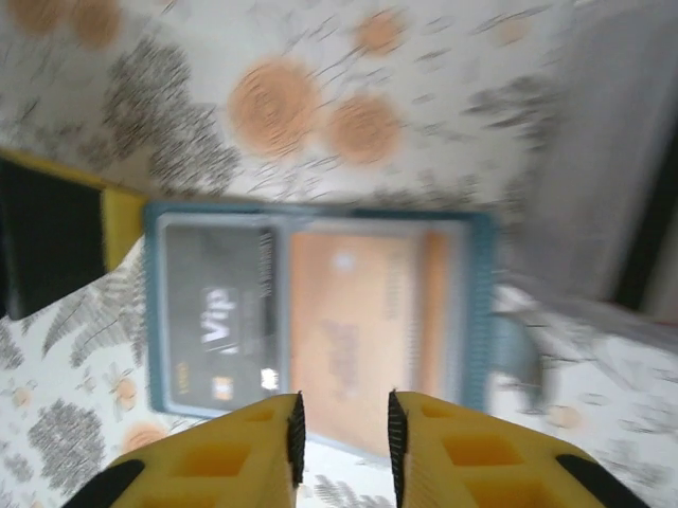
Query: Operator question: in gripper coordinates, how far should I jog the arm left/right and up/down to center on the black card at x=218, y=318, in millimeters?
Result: 57 mm left / 35 mm down.
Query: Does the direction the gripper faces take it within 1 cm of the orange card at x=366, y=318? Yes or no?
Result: No.
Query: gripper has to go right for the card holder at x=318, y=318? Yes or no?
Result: No.
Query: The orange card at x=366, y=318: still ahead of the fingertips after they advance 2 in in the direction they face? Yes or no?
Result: Yes.
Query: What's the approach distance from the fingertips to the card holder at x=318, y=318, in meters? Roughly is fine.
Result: ~0.08 m.
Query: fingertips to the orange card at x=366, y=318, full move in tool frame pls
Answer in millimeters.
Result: 9 mm right / 21 mm down / 69 mm forward.
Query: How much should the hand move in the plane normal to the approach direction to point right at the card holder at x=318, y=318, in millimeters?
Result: 10 mm left / 25 mm down.
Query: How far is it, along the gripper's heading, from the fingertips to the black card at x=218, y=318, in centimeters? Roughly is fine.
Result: ~9 cm.
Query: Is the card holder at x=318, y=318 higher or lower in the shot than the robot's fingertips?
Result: Higher.
